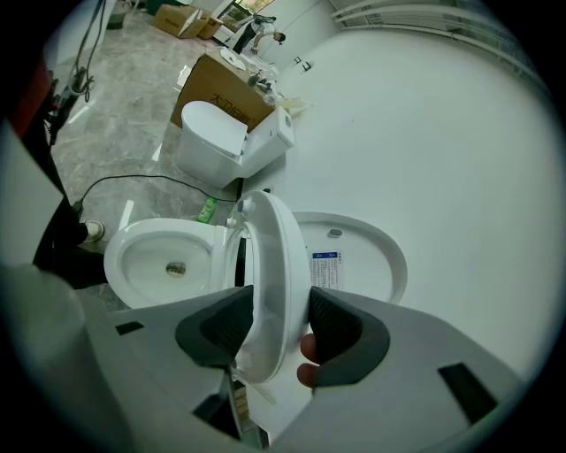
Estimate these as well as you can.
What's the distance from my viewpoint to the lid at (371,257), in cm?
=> 34.1 cm
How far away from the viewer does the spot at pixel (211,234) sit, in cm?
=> 48.6 cm
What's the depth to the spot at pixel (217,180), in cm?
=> 93.3 cm
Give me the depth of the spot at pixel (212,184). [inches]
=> 38.8 in
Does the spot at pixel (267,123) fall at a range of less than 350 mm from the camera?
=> no
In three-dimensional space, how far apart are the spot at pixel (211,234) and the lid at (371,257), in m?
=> 0.560 m
